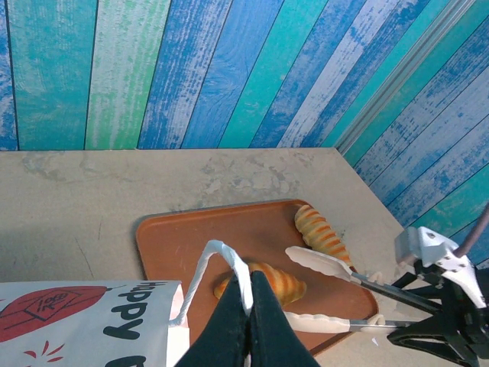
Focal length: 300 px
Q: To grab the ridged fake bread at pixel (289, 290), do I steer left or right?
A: right
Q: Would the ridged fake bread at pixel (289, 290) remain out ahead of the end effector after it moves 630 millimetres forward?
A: no
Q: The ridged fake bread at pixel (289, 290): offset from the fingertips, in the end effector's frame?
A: right by 63 millimetres, down by 275 millimetres and forward by 259 millimetres
